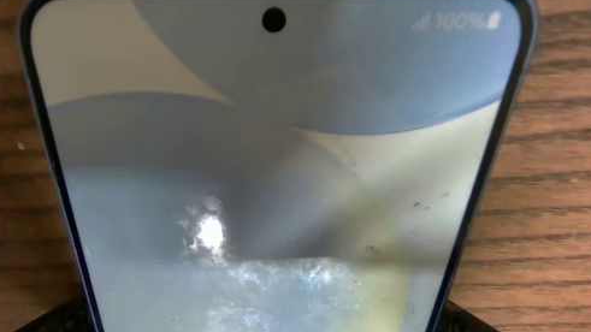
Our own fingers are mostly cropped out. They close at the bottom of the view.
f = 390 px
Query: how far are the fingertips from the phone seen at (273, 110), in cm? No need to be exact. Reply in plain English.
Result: The phone seen at (273, 110) is located 6 centimetres from the end effector's fingertips.
